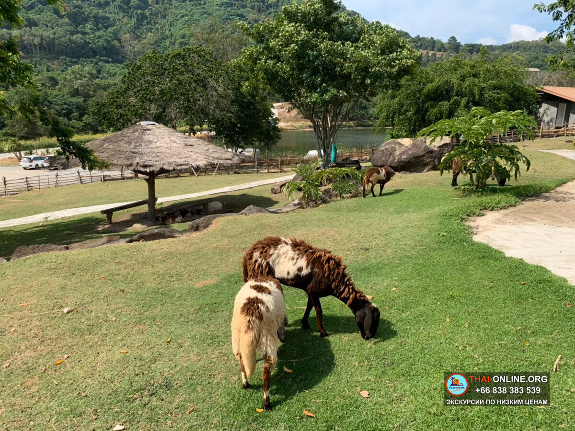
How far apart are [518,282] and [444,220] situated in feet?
11.1

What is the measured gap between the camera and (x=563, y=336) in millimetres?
4918

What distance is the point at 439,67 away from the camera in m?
28.7

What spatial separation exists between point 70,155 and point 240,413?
542 inches

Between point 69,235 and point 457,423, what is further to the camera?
point 69,235

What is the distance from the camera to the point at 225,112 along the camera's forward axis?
1278 inches

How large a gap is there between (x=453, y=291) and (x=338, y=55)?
16507mm

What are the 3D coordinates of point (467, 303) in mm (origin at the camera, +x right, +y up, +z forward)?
(2612, -1284, 5879)

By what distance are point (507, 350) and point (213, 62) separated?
109ft

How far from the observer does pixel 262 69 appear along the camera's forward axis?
20.8 m

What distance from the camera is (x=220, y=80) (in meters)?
32.6

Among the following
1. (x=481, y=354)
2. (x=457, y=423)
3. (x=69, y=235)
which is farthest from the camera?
(x=69, y=235)

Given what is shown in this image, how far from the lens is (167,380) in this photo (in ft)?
15.7

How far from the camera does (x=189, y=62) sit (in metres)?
32.6

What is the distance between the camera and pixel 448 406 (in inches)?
159

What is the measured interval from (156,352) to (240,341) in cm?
169

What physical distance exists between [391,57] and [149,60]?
2098cm

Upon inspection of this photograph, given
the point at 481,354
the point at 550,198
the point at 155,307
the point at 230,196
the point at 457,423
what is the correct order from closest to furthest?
the point at 457,423 < the point at 481,354 < the point at 155,307 < the point at 550,198 < the point at 230,196

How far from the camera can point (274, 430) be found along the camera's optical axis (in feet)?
13.1

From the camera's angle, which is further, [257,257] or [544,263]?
[544,263]

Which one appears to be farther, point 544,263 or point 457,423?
point 544,263

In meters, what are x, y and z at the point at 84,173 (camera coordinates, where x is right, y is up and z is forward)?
(-15.49, 3.23, 30.83)

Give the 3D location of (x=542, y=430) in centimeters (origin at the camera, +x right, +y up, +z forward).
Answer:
(231, -194, 366)
